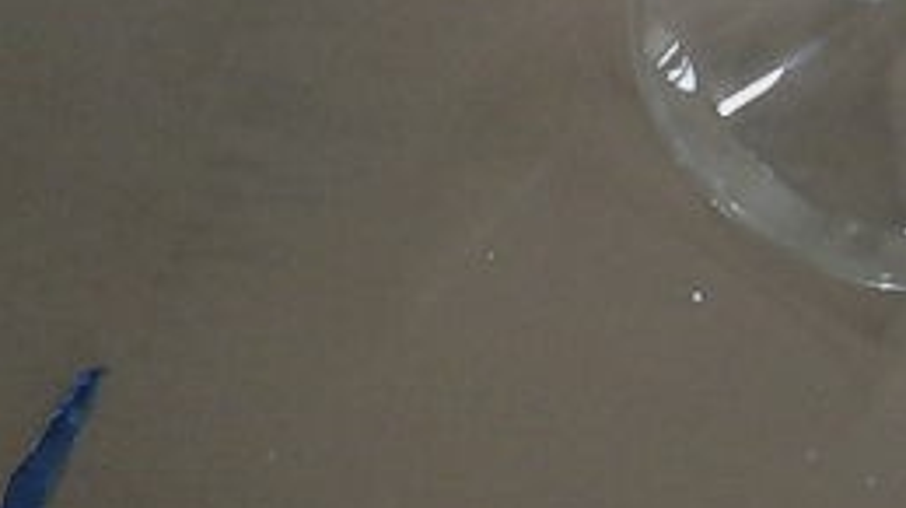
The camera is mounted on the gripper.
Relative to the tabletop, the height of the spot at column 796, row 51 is 0.0 centimetres.
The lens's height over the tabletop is 36.4 centimetres.
